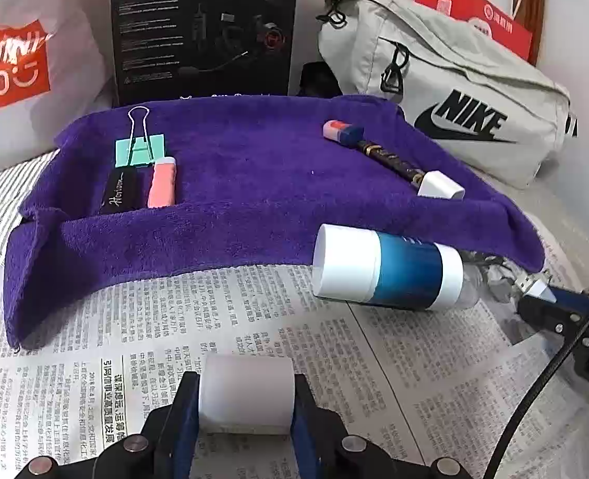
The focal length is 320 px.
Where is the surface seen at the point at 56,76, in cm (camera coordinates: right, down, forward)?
(-21.5, -17.6, 21.9)

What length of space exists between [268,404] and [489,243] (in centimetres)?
21.3

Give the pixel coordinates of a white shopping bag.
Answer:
(4, 70)

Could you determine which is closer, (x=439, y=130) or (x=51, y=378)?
(x=51, y=378)

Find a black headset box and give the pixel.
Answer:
(202, 18)

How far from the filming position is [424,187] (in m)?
0.241

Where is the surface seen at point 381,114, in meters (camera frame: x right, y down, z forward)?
(0.103, -0.146, 0.344)

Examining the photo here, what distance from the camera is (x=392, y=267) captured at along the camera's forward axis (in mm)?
144

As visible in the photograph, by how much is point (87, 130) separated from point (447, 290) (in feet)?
0.991

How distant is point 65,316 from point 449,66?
44.9cm

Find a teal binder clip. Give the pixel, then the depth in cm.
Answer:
[140,149], 23.5 cm

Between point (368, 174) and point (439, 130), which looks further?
point (439, 130)

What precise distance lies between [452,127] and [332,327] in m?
0.325

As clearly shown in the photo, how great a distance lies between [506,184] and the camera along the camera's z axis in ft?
1.238

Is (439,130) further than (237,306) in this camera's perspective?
Yes

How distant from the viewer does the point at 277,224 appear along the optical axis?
16.0cm

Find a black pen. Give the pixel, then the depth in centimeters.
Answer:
(119, 193), 18.6 centimeters

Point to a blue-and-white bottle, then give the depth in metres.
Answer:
(390, 269), 0.144 metres

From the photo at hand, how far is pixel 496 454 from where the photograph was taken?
0.102 meters

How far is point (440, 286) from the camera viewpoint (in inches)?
5.79

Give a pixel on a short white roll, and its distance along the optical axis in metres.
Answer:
(247, 389), 0.092 metres

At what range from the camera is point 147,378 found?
0.113m

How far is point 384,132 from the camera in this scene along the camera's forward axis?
34.0 centimetres
